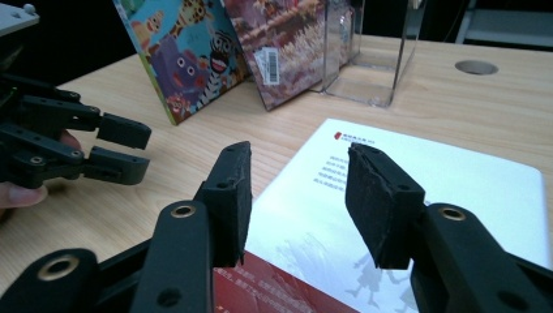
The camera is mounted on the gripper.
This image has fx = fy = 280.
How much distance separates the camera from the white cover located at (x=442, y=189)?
about 17.0 cm
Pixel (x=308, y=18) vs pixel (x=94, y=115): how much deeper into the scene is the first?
about 11.1 cm
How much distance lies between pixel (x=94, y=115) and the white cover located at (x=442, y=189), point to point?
about 26.5 cm
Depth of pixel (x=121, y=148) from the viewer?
about 30.2 cm
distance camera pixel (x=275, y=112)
about 33.0 cm
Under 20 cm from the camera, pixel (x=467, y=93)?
no
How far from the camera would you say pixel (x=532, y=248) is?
about 13.8 cm
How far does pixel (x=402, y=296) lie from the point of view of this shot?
about 12.5 cm
